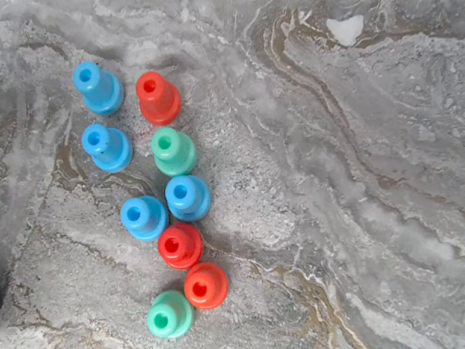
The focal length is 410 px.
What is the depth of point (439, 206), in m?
0.231
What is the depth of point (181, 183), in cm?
22.3
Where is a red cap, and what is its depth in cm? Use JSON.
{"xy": [157, 94], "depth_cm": 23.3}
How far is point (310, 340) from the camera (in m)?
0.237
